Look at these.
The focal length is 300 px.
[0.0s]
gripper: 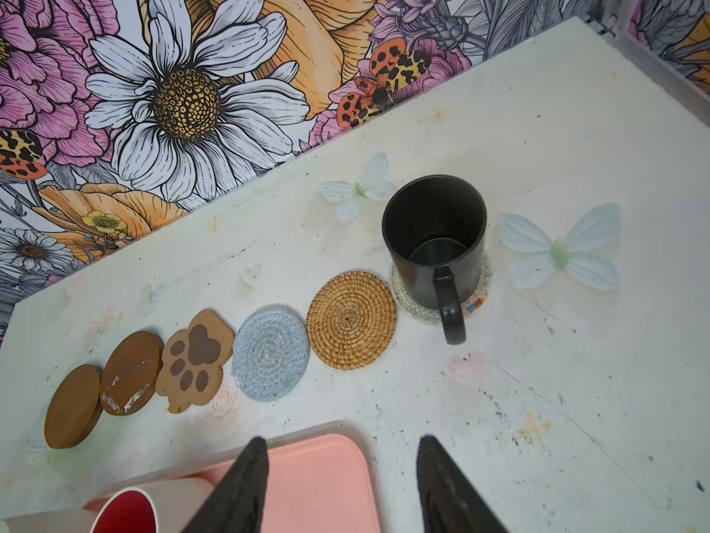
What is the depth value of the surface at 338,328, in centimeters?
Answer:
33.5 centimeters
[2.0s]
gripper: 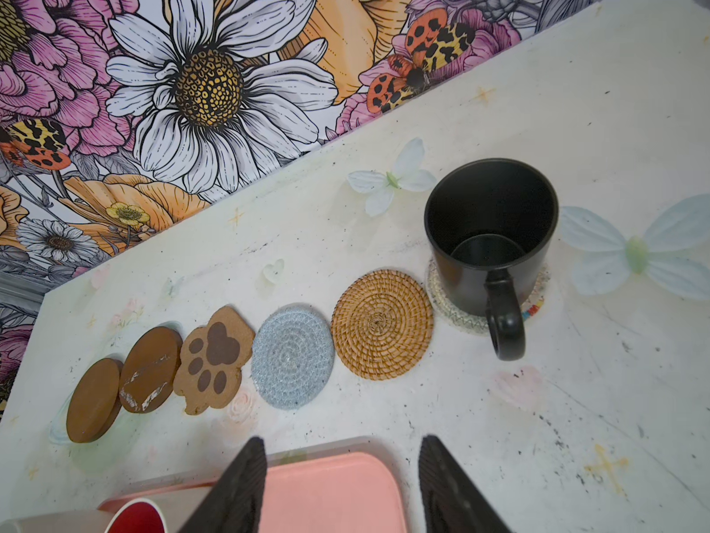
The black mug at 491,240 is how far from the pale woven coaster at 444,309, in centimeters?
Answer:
7.2 centimeters
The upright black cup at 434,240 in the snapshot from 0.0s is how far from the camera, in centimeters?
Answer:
32.3 centimeters
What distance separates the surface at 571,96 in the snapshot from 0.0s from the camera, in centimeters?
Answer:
37.3 centimeters
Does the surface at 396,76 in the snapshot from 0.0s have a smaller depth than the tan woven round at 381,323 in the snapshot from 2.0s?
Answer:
no
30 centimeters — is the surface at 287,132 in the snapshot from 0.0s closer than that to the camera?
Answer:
no
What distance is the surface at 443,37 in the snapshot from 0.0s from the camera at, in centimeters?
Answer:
43.3 centimeters
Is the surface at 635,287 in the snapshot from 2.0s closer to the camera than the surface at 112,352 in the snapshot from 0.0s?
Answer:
yes
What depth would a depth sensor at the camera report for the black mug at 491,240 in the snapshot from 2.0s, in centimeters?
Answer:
28.1 centimeters
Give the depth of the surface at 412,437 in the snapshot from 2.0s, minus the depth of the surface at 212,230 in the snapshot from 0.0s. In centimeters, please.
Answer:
-23.2 centimeters
